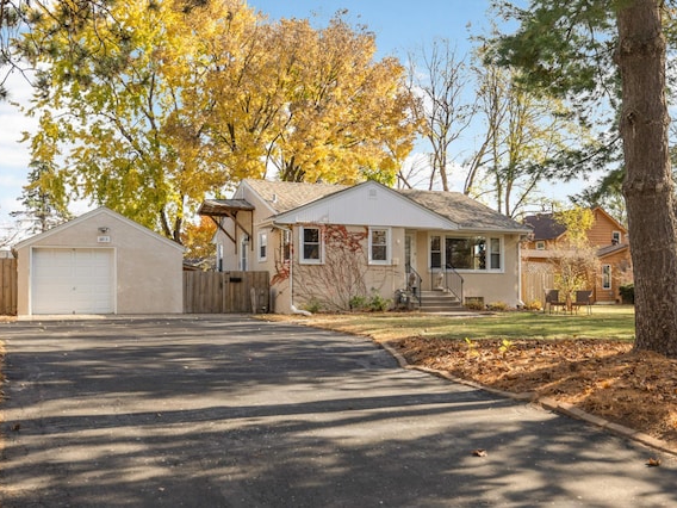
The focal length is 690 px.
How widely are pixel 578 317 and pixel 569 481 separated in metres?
15.2

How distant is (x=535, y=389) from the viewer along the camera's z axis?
25.9 feet

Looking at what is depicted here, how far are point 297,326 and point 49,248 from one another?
9.91m

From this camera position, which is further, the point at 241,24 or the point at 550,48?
the point at 241,24

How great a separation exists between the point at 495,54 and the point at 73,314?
52.8 ft

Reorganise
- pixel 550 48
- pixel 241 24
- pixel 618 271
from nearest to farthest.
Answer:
pixel 550 48, pixel 241 24, pixel 618 271

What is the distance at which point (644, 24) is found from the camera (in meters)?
9.08

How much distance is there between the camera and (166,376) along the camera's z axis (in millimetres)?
8726

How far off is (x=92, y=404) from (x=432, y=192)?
2340cm

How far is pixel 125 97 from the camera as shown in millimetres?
31291

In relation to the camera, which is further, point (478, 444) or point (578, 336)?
point (578, 336)

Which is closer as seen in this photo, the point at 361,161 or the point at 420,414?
the point at 420,414

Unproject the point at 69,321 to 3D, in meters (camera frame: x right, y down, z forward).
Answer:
(-7.33, 1.84, 18.75)

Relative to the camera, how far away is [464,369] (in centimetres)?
926

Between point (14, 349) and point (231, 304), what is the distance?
13.6 metres

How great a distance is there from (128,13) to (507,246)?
61.3ft

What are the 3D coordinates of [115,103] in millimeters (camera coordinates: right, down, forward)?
(-10158, -6852, 31297)

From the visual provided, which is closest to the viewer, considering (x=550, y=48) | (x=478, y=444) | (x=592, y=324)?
(x=478, y=444)

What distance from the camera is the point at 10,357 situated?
10020 millimetres

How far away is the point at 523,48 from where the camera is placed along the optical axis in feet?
34.4

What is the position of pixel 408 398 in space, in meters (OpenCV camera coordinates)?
(0.76, 1.58, 7.59)

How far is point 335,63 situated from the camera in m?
33.7

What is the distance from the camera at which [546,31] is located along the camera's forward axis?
32.4ft
